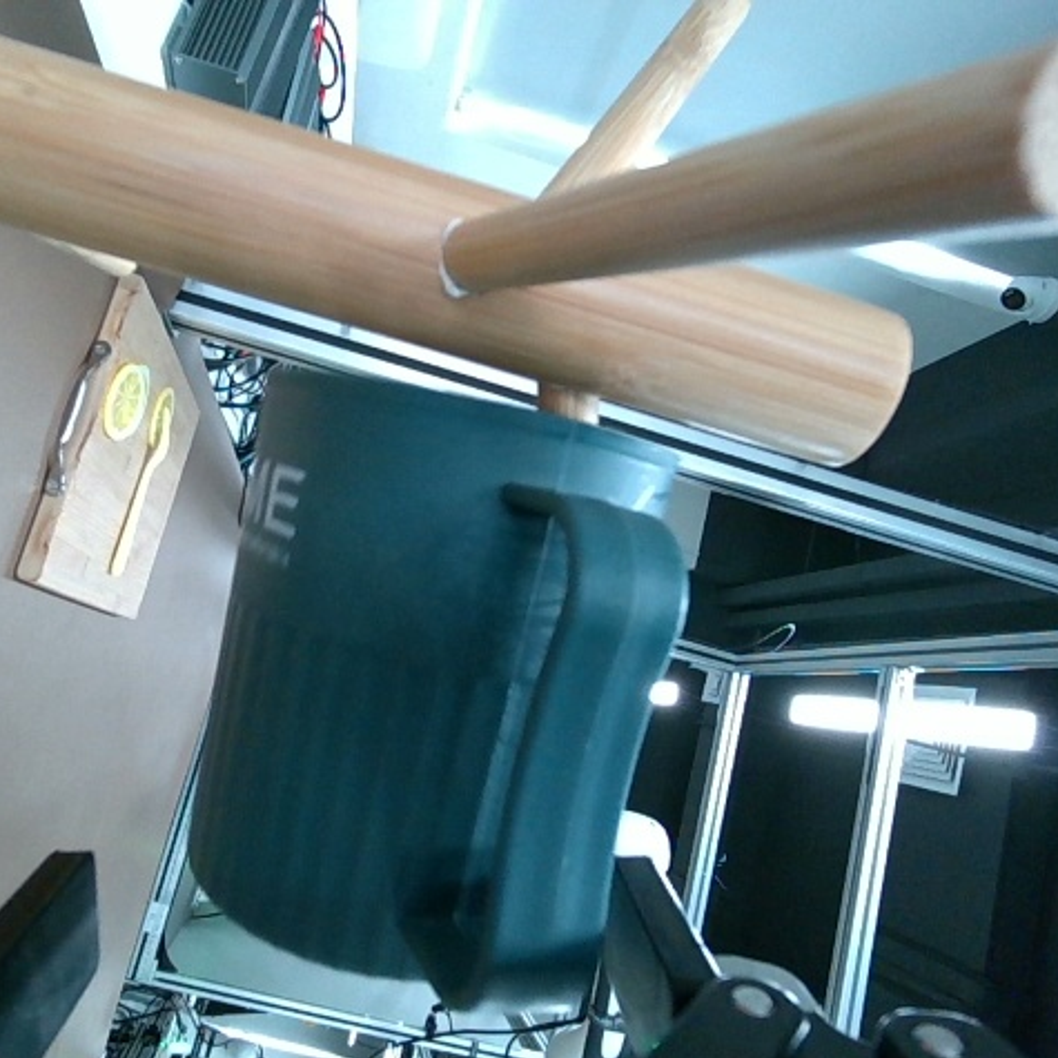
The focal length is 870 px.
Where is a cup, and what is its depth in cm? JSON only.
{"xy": [457, 602], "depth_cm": 12.1}
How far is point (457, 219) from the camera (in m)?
0.116
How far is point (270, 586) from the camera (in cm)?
13.1
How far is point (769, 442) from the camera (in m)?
0.131
